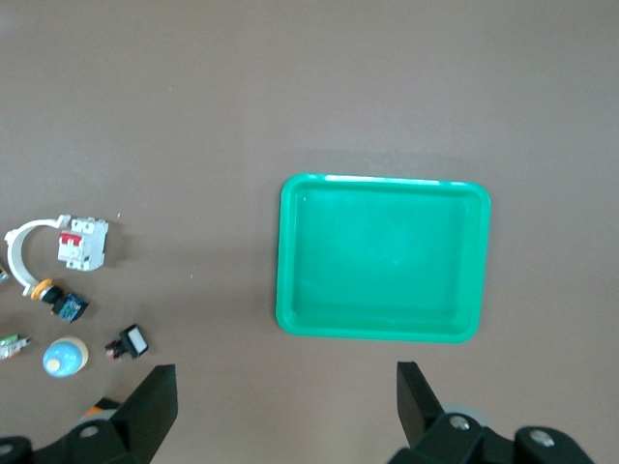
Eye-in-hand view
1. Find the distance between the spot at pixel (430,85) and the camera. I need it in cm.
Approximately 59.4cm.
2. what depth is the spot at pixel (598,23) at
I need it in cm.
The spot at pixel (598,23) sits about 58.0cm away.
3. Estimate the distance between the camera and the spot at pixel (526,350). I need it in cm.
Somewhere near 63.8cm.
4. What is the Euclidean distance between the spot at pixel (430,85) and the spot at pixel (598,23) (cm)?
It comes to 27.3cm.
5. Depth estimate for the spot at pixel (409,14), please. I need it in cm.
Its depth is about 58.3cm.
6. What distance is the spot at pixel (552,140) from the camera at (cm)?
I'd say 60.0cm.
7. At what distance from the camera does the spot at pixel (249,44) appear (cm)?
About 59.1cm from the camera.
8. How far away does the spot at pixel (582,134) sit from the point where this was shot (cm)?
59.9cm, roughly.
